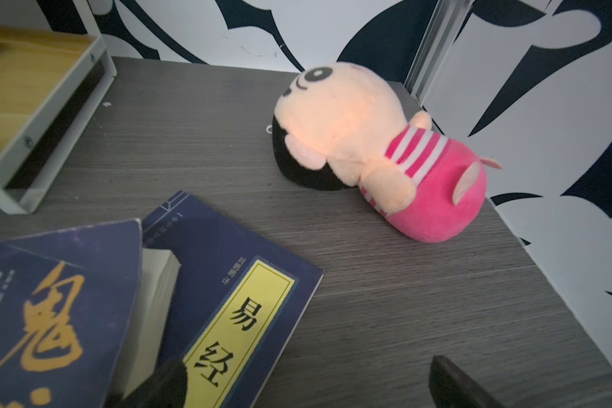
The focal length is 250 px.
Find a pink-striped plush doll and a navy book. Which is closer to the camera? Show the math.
Pink-striped plush doll: pixel (374, 155), depth: about 18.9 cm
Navy book: pixel (231, 309), depth: about 14.9 cm
Compare the depths: 14.9 < 18.9
Answer: navy book
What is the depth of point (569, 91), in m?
0.255
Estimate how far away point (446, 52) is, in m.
0.400
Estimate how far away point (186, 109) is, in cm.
27.9
